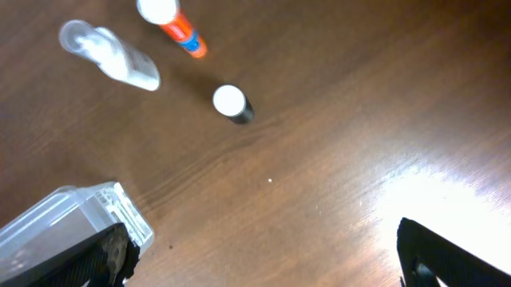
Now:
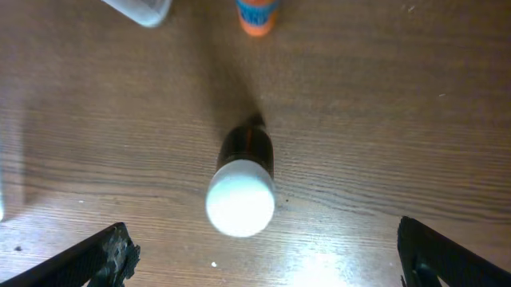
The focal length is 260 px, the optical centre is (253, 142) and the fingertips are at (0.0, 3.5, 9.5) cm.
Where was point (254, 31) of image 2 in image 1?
[199, 53]
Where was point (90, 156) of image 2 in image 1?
[173, 169]
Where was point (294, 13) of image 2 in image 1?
[211, 33]
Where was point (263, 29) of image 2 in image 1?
[202, 48]
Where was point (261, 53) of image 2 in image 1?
[210, 62]
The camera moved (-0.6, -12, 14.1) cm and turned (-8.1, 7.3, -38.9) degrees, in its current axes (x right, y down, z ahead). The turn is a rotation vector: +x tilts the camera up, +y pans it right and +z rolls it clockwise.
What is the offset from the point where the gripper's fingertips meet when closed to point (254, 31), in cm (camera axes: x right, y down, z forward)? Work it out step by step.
In image 1: (199, 53)
Lens distortion: small
With the camera's turn undone = (199, 53) rotated by (8.1, -7.3, 38.9) degrees = (249, -17)
Parallax in y = -17 − 31 = -48 px
Pixels from centre = -17 − 142 = -159 px
Depth = (focal length × move down − pixels from centre × move ahead) / parallax = (260 × (-12) − (-159) × 14.1) / (-48) = (-3120 − (-2241.9)) / (-48) = -878.1 / (-48) = 18.3 cm
Right of the camera = (x − centre x) × depth / focal length = (254 − 253) × 18.3 / 260 = 0.1 cm
Down from the camera = (y − centre y) × depth / focal length = (31 − 142) × 18.3 / 260 = -7.8 cm
Offset = (right, down, depth) − fingertips = (0.1, -7.8, 18.3) − (0.0, 3.5, 9.5) = (0.1, -11.3, 8.8) cm
Between the fingers? no
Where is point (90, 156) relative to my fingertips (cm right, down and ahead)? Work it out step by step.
In image 1: (173, 169)
Lens distortion: small
With the camera's turn undone = (173, 169) rotated by (8.1, -7.3, 38.9) degrees = (150, 64)
Parallax in y = 64 − 156 = -92 px
Pixels from centre = 64 − 142 = -78 px
Depth = (focal length × move down − pixels from centre × move ahead) / parallax = (260 × (-12) − (-78) × 14.1) / (-92) = (-3120 − (-1099.8)) / (-92) = -2020.2 / (-92) = 22.0 cm
Right of the camera = (x − centre x) × depth / focal length = (90 − 253) × 22.0 / 260 = -13.8 cm
Down from the camera = (y − centre y) × depth / focal length = (156 − 142) × 22.0 / 260 = 1.2 cm
Offset = (right, down, depth) − fingertips = (-13.8, 1.2, 22.0) − (0.0, 3.5, 9.5) = (-13.8, -2.3, 12.5) cm
Between the fingers? no
